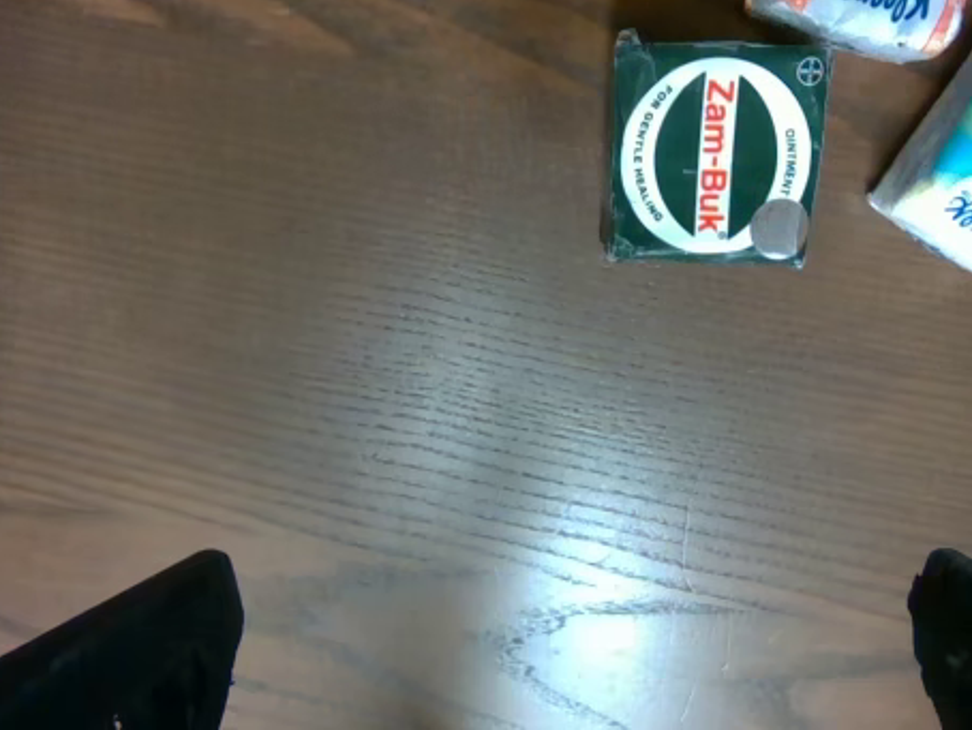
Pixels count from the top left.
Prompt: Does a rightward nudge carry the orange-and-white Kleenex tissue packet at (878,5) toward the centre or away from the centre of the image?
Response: away from the centre

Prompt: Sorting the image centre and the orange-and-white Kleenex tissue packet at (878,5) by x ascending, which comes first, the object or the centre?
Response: the centre

